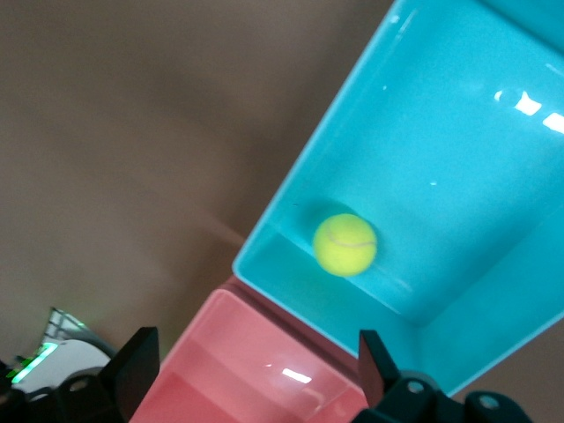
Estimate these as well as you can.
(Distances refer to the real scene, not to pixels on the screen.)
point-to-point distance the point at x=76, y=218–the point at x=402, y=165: 16.8 in
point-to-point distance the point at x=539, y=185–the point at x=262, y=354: 15.4 in
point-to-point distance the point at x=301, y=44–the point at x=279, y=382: 17.7 in
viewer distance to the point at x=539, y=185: 12.2 in
